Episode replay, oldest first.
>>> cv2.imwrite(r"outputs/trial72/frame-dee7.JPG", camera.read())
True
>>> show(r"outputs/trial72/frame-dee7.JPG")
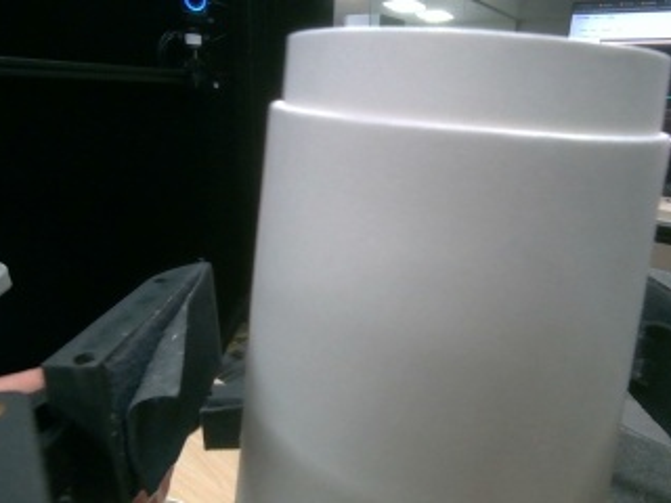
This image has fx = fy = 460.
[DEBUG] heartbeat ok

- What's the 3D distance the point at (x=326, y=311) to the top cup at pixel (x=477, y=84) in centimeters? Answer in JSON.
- {"value_cm": 3.6}
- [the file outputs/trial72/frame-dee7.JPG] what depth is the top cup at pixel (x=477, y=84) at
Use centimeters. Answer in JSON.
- {"value_cm": 5.6}
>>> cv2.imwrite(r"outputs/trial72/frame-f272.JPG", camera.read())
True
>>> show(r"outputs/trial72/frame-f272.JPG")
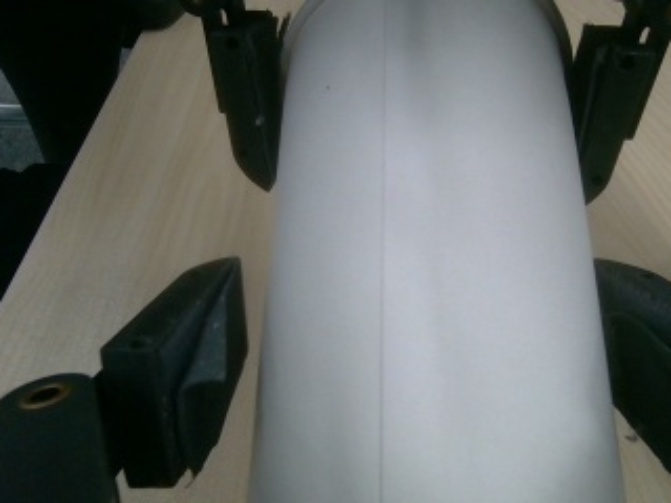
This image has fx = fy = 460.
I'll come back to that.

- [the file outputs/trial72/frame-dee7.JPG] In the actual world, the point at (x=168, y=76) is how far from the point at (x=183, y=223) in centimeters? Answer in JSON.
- {"value_cm": 47.5}
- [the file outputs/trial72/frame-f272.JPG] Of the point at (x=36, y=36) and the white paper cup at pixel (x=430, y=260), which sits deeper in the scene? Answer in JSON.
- {"value": "point at (x=36, y=36)"}
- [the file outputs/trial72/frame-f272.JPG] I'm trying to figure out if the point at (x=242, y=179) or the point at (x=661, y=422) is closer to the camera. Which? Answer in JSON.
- {"value": "point at (x=661, y=422)"}
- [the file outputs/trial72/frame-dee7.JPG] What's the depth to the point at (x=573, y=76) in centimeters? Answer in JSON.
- {"value_cm": 5.6}
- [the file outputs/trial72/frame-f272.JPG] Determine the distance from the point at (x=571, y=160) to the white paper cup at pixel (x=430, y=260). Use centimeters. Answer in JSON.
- {"value_cm": 3.5}
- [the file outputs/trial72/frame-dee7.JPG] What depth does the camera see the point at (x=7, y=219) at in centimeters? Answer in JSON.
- {"value_cm": 120.4}
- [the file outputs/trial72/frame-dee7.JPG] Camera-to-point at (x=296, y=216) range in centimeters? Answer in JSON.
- {"value_cm": 6.8}
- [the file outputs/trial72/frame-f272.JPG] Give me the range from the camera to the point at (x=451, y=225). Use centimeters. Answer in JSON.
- {"value_cm": 6.2}
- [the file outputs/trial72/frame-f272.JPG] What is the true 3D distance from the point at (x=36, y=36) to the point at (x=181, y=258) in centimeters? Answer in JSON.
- {"value_cm": 30.0}
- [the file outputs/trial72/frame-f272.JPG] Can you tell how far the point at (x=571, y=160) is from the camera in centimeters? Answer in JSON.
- {"value_cm": 7.4}
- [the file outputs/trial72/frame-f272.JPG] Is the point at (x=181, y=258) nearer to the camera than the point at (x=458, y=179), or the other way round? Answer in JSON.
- {"value": "point at (x=458, y=179)"}
